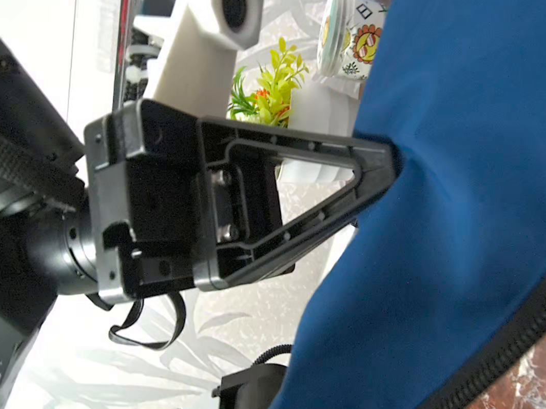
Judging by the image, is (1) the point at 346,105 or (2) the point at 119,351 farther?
(2) the point at 119,351

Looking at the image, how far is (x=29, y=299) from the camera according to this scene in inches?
7.90

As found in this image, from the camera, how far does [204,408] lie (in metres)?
0.309

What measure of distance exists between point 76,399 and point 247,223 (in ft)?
2.199

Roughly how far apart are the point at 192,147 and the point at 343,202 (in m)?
0.063

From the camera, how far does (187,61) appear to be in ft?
0.538

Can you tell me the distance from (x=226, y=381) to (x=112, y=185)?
0.803 feet

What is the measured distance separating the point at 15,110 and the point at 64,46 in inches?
18.97

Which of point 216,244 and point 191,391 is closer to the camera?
point 216,244

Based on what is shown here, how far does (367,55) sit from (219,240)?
31.4 cm

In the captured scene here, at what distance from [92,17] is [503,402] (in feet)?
2.200

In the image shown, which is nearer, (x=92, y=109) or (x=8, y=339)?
(x=8, y=339)

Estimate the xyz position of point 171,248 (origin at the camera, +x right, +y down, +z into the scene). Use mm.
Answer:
(-40, 17, 143)

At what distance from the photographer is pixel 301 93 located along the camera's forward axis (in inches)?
15.73

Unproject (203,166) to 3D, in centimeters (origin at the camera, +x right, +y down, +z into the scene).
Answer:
(-2.7, -1.4, 14.5)

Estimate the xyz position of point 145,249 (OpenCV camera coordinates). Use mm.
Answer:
(-47, 16, 135)

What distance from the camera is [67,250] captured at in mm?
184

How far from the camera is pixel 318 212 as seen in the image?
0.439 ft

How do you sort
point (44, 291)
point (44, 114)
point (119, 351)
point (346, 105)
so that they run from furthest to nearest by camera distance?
1. point (119, 351)
2. point (346, 105)
3. point (44, 291)
4. point (44, 114)

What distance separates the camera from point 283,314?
2.084 ft

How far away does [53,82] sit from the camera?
0.580m

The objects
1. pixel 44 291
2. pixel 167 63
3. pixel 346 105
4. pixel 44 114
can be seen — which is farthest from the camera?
pixel 346 105

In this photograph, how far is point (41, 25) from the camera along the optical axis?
572 mm
